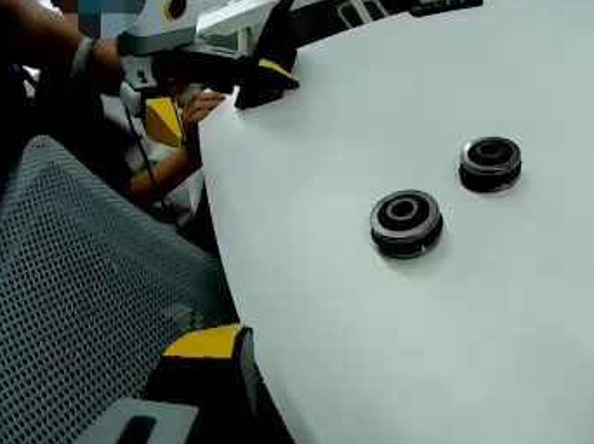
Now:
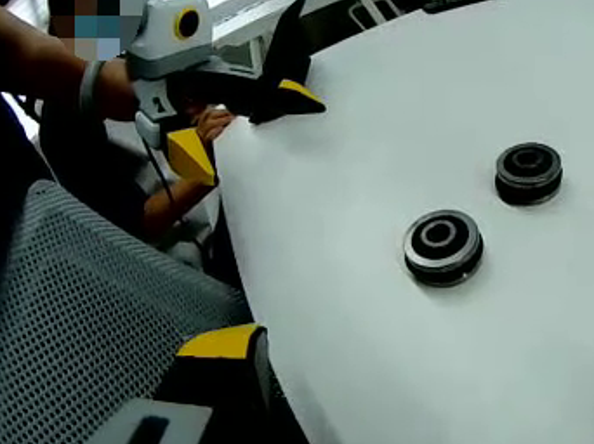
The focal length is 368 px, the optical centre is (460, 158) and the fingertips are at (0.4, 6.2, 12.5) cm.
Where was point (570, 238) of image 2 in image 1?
[530, 225]
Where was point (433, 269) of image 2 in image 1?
[394, 240]
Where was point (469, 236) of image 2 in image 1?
[430, 213]
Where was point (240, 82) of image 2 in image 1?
[220, 61]
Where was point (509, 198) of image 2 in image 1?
[471, 185]
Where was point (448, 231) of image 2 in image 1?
[411, 207]
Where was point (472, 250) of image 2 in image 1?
[431, 225]
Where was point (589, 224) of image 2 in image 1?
[549, 214]
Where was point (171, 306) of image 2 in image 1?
[152, 263]
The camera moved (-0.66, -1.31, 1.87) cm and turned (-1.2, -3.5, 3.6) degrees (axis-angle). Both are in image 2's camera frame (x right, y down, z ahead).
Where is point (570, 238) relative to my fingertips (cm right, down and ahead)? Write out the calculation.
In image 1: (530, 225)
Lens distortion: too large to triangulate
Depth ~ 19.7 cm
Right of the camera ~ 6.2 cm
Down from the camera ~ 4.5 cm
From the fingertips = (right, down, depth) - fingertips = (6.2, 4.5, 19.7) - (0.4, 6.2, 12.5) = (5.8, -1.7, 7.2) cm
Between the fingers? no
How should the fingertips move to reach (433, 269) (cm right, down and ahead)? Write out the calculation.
In image 1: (394, 240)
Lens distortion: small
With the camera's turn undone = (394, 240) rotated by (1.2, 3.5, -3.6) degrees = (422, 235)
Shift in y = 235 - 269 = -34 px
Pixels from centre = 235 - 158 = 77 px
Depth = (focal length * move down - pixels from centre * move ahead) / shift = (368 * (-1.31) - 77 * 1.87) / (-34) = (-482.08 - 143.99) / (-34) = -626.07 / (-34) = 18.4 cm
Right of the camera ~ -1.4 cm
Down from the camera ~ 5.8 cm
From the fingertips = (right, down, depth) - fingertips = (-1.4, 5.8, 18.4) - (0.4, 6.2, 12.5) = (-1.8, -0.4, 5.9) cm
Between the fingers? no
